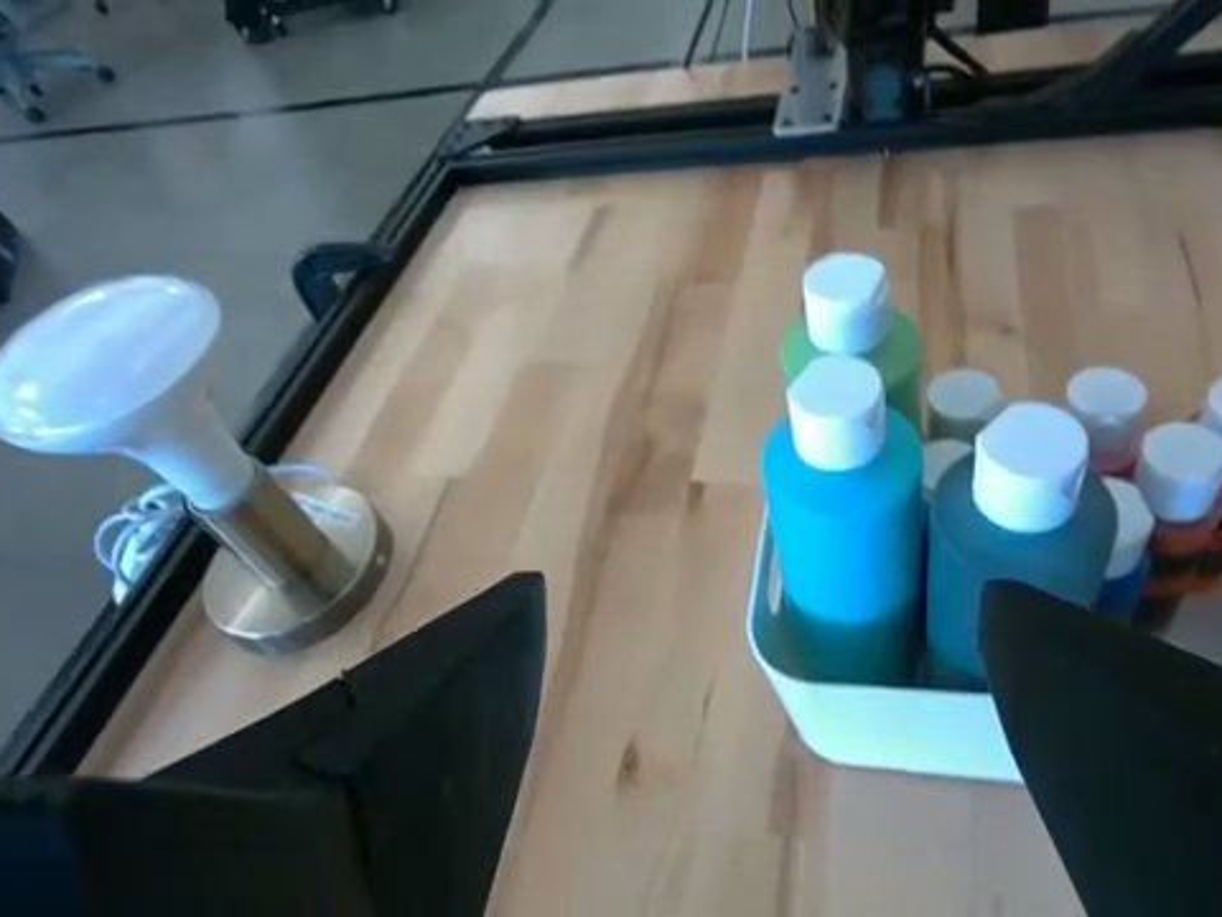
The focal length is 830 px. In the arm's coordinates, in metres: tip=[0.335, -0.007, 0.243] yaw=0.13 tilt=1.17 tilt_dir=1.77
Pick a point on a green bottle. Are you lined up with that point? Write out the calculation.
Green bottle: at (854, 327)
Spot straight below the gripper: below the picture
Error right in the picture ≈ 0.033 m
Error up in the picture ≈ 0.156 m
Picture right, in the arm's axes = (cos(yaw), sin(yaw)) = (cos(0.13), sin(0.13)) = (0.992, 0.130)
Picture up, in the arm's axes = (-sin(yaw), cos(yaw)) = (-0.130, 0.992)
Move = error right × picture right + error up × picture up = 0.033 × (0.992, 0.130) + 0.156 × (-0.130, 0.992) = (0.012, 0.159) m
Goal = tip + move = (0.335, -0.007) + (0.012, 0.159) = (0.347, 0.152) m
Distance to move = √(0.012² + 0.159²) = 0.159 m
Lined up (within 0.02 m)? 0.159 ≥ 0.02, so no
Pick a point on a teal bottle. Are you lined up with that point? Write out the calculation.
Teal bottle: at (1024, 513)
Spot straight below the gripper: below the picture
Error right in the picture ≈ 0.065 m
Error up in the picture ≈ 0.079 m
Picture right, in the arm's axes = (cos(yaw), sin(yaw)) = (cos(0.13), sin(0.13)) = (0.992, 0.130)
Picture up, in the arm's axes = (-sin(yaw), cos(yaw)) = (-0.130, 0.992)
Move = error right × picture right + error up × picture up = 0.065 × (0.992, 0.130) + 0.079 × (-0.130, 0.992) = (0.054, 0.087) m
Goal = tip + move = (0.335, -0.007) + (0.054, 0.087) = (0.389, 0.080) m
Distance to move = √(0.054² + 0.087²) = 0.102 m
Lined up (within 0.02 m)? 0.102 ≥ 0.02, so no
